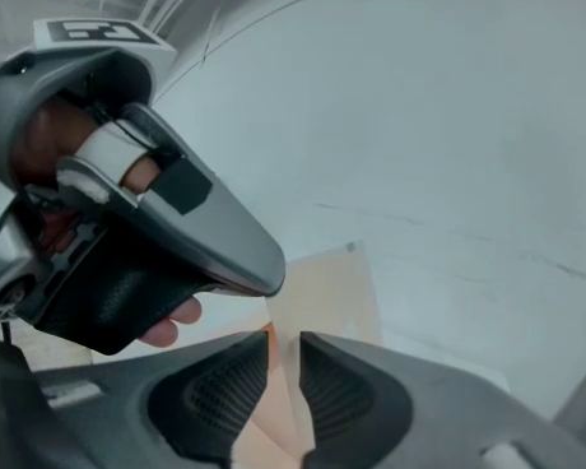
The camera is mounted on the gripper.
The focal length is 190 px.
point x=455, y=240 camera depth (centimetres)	42
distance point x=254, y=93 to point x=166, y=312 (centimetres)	106
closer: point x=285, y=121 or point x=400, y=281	point x=400, y=281
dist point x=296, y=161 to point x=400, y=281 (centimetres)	54
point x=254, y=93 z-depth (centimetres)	82
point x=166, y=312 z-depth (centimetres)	9
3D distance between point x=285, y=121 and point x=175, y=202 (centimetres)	78
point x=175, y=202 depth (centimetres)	7
